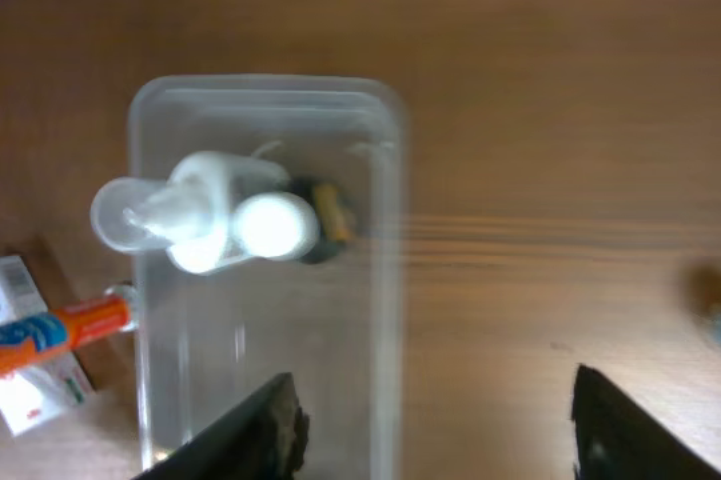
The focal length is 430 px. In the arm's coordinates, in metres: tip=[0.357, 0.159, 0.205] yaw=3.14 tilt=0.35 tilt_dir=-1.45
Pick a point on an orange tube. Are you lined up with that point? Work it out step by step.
Orange tube: at (52, 332)
Going straight down, the gripper lands at: (433, 262)
Offset right in the picture ≈ -0.224 m
Offset up in the picture ≈ -0.035 m
Picture right, in the arm's axes = (cos(yaw), sin(yaw)) = (cos(3.14), sin(3.14)) = (-1.000, 0.002)
Picture up, in the arm's axes = (-sin(yaw), cos(yaw)) = (-0.002, -1.000)
Move = offset right × picture right + offset up × picture up = -0.224 × (-1.000, 0.002) + (-0.035) × (-0.002, -1.000) = (0.224, 0.035) m
Target = tip + move = (0.357, 0.159) + (0.224, 0.035) = (0.581, 0.194) m
Length of the move = √(0.224² + 0.035²) = 0.227 m
Lined up (within 0.02 m)? 0.227 ≥ 0.02, so no
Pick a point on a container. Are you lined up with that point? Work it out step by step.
Container: at (257, 320)
Going straight down, the gripper lands at: (433, 262)
Offset right in the picture ≈ -0.132 m
Offset up in the picture ≈ -0.046 m
Picture right, in the arm's axes = (cos(yaw), sin(yaw)) = (cos(3.14), sin(3.14)) = (-1.000, 0.002)
Picture up, in the arm's axes = (-sin(yaw), cos(yaw)) = (-0.002, -1.000)
Move = offset right × picture right + offset up × picture up = -0.132 × (-1.000, 0.002) + (-0.046) × (-0.002, -1.000) = (0.132, 0.046) m
Target = tip + move = (0.357, 0.159) + (0.132, 0.046) = (0.489, 0.205) m
Length of the move = √(0.132² + 0.046²) = 0.140 m
Lined up (within 0.02 m)? 0.140 ≥ 0.02, so no
